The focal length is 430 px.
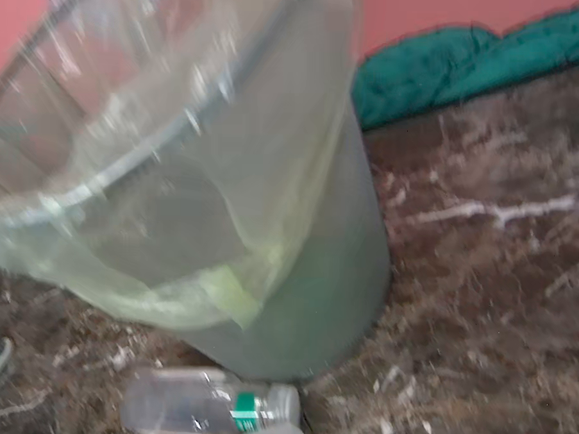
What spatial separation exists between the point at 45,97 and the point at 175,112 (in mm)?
235

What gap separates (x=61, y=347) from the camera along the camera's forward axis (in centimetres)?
54.2

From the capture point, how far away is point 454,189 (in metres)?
0.453

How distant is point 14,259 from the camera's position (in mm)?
198

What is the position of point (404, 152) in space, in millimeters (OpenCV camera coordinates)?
(122, -60, 507)

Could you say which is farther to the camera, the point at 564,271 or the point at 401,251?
the point at 401,251

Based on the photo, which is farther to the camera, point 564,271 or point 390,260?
point 390,260

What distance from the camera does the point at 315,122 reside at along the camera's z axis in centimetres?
21.6

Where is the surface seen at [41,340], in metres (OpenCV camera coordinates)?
(-0.360, 0.167, 0.568)

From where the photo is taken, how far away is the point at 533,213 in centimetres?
40.8

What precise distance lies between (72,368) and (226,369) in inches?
10.42

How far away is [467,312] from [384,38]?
0.962 feet

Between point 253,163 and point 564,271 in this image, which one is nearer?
point 253,163

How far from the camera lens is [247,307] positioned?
25.5 centimetres

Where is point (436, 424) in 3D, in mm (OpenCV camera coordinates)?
(113, 152, 331)

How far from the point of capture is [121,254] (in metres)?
0.207

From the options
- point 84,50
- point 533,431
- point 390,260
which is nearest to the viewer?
point 533,431

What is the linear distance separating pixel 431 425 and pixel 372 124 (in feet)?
1.137

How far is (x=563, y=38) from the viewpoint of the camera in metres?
0.508

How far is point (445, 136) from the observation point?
498 mm

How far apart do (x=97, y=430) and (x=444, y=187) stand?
447 millimetres

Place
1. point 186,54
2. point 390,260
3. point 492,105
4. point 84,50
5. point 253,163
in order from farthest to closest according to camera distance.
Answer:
point 492,105 → point 390,260 → point 84,50 → point 253,163 → point 186,54

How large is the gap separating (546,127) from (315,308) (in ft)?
0.949
